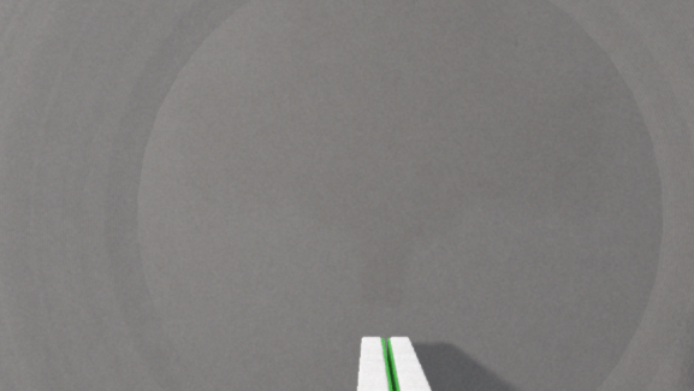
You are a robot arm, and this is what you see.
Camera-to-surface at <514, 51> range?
125 millimetres
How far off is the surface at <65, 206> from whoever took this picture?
121 millimetres
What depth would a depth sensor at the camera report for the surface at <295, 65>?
126 millimetres
